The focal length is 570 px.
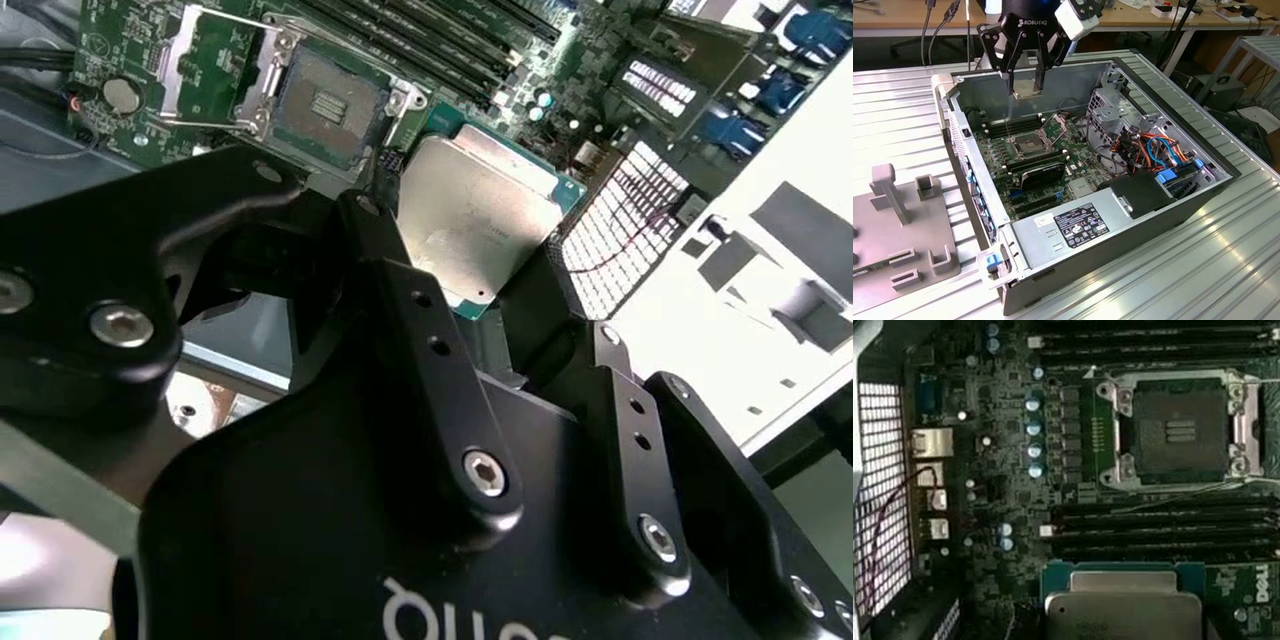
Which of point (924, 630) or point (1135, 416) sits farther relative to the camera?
point (1135, 416)

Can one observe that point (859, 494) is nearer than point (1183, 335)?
Yes

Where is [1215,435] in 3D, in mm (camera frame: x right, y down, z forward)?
(94, -28, 351)

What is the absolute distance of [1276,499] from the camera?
356mm

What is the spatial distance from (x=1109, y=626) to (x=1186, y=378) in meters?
0.227

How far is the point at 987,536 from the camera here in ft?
1.206

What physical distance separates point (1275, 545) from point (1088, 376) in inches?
6.23

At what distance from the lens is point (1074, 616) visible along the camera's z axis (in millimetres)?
156

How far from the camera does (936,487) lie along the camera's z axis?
0.345 metres

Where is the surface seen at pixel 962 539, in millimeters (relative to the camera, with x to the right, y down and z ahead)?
(-66, 37, 366)

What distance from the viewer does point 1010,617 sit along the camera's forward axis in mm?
376

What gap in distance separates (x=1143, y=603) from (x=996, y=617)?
0.237 meters

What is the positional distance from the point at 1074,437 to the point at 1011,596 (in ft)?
0.365

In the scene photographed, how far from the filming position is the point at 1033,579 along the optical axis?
14.62 inches

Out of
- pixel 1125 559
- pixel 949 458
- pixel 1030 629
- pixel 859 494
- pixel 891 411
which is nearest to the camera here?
pixel 1030 629

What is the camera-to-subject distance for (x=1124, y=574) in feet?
0.523

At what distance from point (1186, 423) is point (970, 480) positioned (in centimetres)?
13.9

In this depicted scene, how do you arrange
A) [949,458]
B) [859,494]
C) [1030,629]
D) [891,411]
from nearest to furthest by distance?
[1030,629] < [859,494] < [891,411] < [949,458]

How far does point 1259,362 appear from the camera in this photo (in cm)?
34.5

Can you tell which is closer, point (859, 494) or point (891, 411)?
point (859, 494)

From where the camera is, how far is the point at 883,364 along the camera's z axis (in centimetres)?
25.6

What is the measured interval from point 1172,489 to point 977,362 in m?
0.147

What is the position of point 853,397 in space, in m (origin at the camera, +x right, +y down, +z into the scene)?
(-0.084, -0.033, 0.223)
